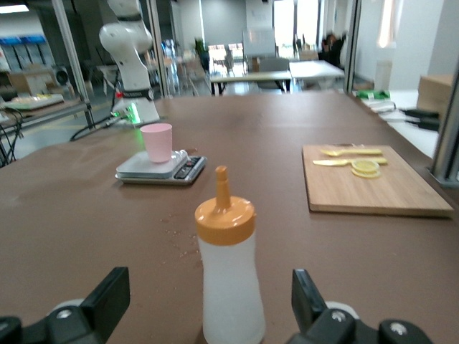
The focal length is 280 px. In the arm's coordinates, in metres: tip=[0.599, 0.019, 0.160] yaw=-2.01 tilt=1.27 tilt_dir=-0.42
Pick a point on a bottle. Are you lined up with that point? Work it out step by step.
Bottle: pixel (228, 275)
Spot straight below the gripper: below the image
Offset right in the image ≈ 0.004 m
Offset up in the image ≈ 0.063 m
Image right, in the arm's axes = (cos(yaw), sin(yaw)) = (cos(-2.01), sin(-2.01)) = (-0.425, -0.905)
Image up, in the arm's axes = (-sin(yaw), cos(yaw)) = (0.905, -0.425)
Move = offset right × image right + offset up × image up = 0.004 × (-0.425, -0.905) + 0.063 × (0.905, -0.425) = (0.055, -0.030) m
Goal = tip + move = (0.599, 0.019) + (0.055, -0.030) = (0.654, -0.011) m
Length of the move = √(0.055² + (-0.030)²) = 0.063 m
Lined up (within 0.02 m)? 0.063 ≥ 0.02, so no
